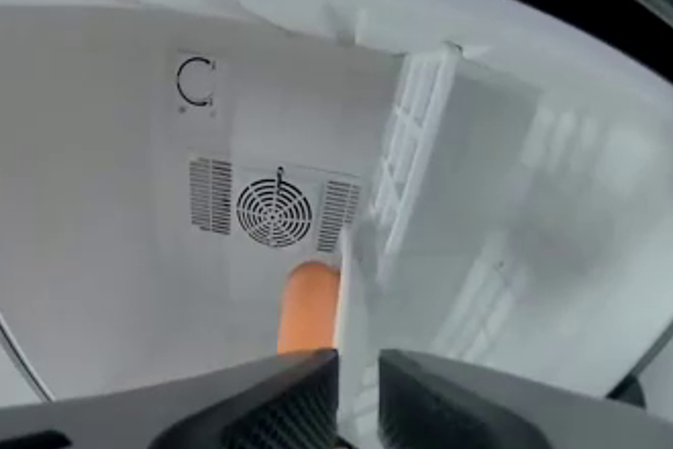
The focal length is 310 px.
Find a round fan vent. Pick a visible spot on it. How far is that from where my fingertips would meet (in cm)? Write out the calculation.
Where the fingertips would meet: pixel (328, 348), depth ~ 10.7 cm
Round fan vent: pixel (272, 209), depth ~ 32.0 cm
Forward = object depth - fingertip depth = 32.0 - 10.7 = 21.3 cm
Right of the fingertips ~ -7.3 cm
Down from the fingertips ~ -4.7 cm
Total distance = sqrt(forward**2 + right**2 + down**2) = sqrt(21.3**2 + (-7.3)**2 + (-4.7)**2) = 23.0 cm
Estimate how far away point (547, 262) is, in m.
0.243
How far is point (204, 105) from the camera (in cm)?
27.4
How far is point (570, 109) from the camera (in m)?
0.226
